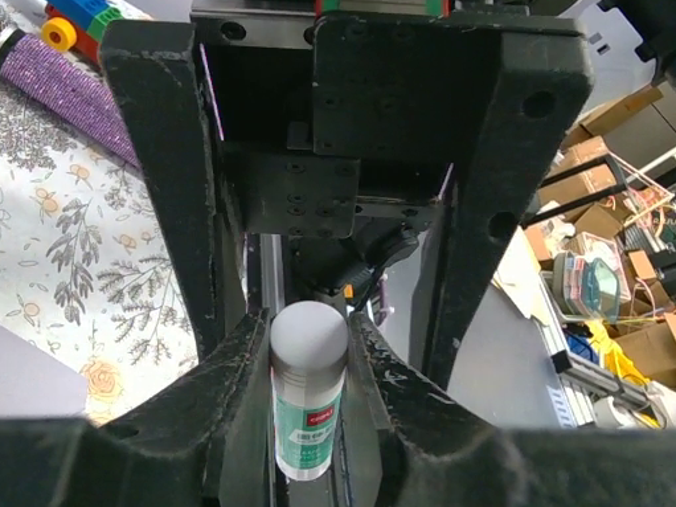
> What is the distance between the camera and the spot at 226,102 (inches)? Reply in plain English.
The estimated depth of the spot at 226,102 from the camera is 6.4 in.
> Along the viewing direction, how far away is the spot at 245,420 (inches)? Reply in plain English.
The estimated depth of the spot at 245,420 from the camera is 3.1 in.
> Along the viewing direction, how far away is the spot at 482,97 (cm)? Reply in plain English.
Along the camera's viewing axis, the spot at 482,97 is 13.3 cm out.
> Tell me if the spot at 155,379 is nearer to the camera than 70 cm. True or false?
true
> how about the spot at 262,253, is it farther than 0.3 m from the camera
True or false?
true
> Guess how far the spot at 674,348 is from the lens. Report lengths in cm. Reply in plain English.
The depth of the spot at 674,348 is 296.4 cm.
